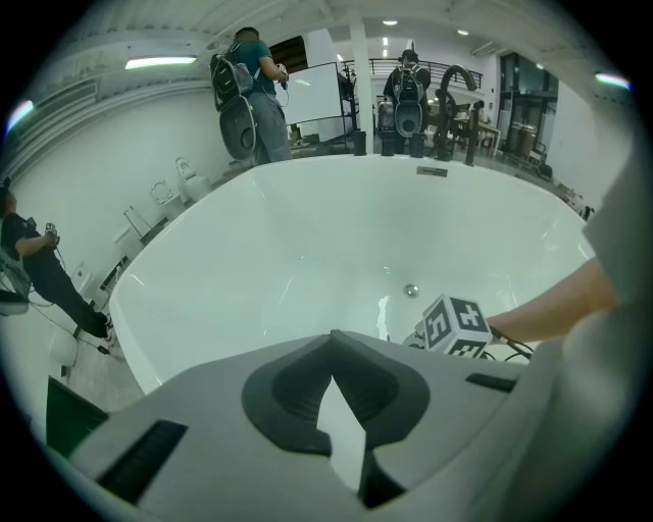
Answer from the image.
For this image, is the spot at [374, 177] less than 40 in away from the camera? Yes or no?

yes

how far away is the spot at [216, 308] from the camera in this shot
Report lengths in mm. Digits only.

406

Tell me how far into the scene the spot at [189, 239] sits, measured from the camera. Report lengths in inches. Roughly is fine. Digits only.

14

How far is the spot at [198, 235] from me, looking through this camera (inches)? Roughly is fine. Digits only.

15

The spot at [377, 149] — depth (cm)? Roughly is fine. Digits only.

279

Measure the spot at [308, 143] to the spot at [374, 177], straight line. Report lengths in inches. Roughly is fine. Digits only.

159

